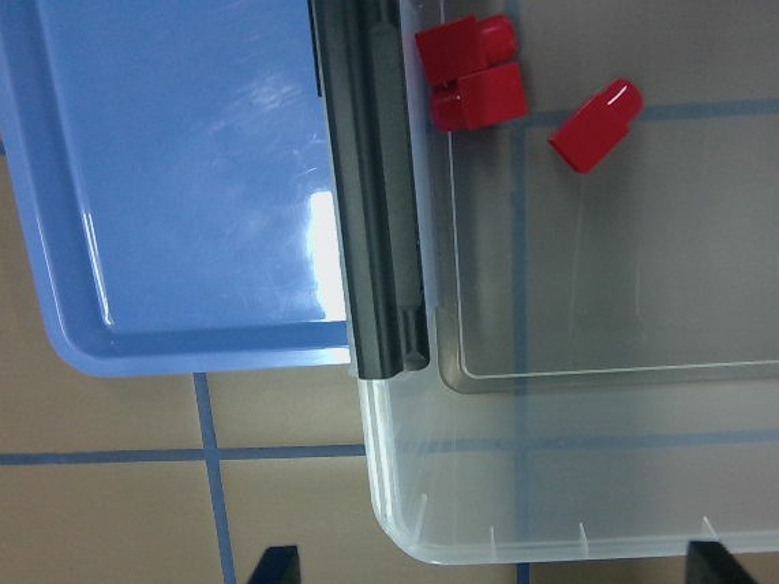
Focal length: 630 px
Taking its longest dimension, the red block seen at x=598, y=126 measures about 6 centimetres.
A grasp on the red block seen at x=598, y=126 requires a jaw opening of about 3 centimetres.
